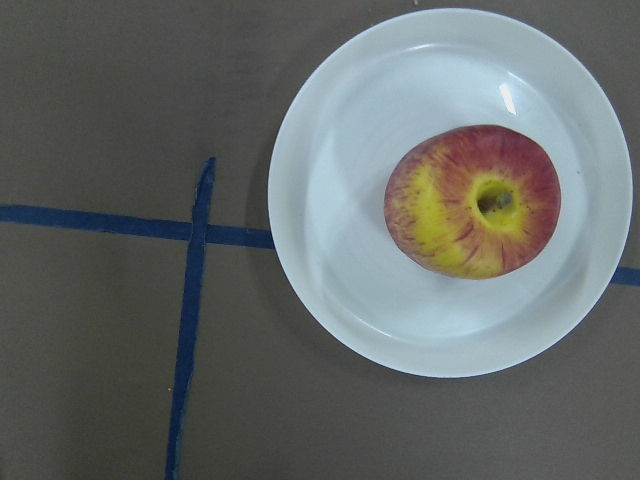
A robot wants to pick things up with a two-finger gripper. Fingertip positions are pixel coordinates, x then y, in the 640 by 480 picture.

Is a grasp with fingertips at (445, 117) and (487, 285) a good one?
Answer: Yes

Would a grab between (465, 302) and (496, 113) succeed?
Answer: Yes

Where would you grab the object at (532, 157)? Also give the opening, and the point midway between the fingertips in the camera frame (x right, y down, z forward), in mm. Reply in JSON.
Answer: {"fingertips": [[449, 110], [467, 295]], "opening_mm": 86, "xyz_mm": [64, -18, 215]}

